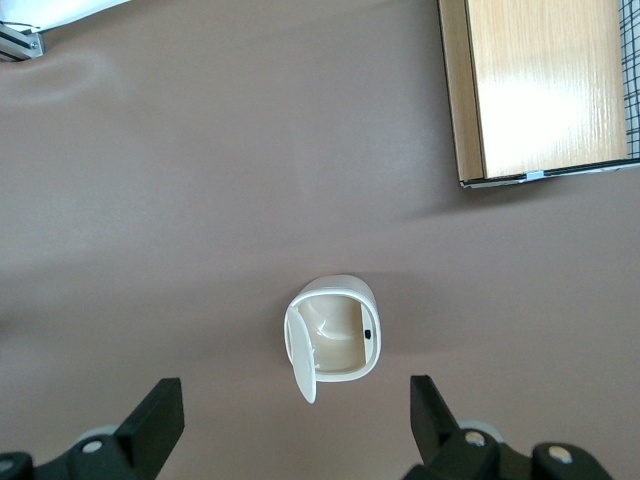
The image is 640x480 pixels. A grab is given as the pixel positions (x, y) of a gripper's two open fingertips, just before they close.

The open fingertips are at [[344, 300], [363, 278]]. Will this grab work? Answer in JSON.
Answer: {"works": true}

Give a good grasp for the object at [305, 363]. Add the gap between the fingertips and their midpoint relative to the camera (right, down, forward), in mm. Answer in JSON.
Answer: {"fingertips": [[349, 312], [392, 336]], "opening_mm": 71, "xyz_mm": [67, 120, 554]}

